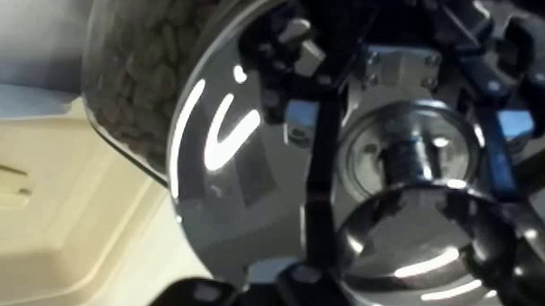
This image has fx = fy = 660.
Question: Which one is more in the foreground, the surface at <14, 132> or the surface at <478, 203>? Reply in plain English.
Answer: The surface at <478, 203>, it seems.

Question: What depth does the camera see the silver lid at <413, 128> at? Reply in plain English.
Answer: 173 mm from the camera.

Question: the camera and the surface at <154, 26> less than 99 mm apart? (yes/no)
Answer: no

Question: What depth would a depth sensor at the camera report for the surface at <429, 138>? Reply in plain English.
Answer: It's 173 mm away.

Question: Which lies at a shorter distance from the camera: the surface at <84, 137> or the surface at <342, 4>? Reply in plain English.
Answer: The surface at <342, 4>, it seems.

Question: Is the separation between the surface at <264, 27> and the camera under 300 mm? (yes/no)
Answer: yes

